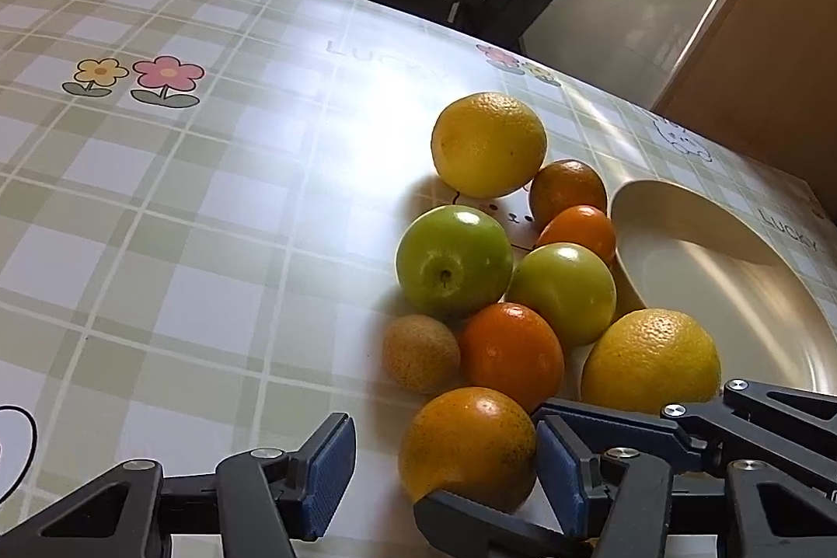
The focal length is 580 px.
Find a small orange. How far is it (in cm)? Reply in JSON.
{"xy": [508, 349], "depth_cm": 19.6}
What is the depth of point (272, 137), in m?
0.267
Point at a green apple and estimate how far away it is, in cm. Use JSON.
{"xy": [452, 261], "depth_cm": 20.4}
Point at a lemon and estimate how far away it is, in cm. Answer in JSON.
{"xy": [486, 142], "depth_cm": 26.2}
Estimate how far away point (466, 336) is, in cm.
20.2
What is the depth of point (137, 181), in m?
0.214
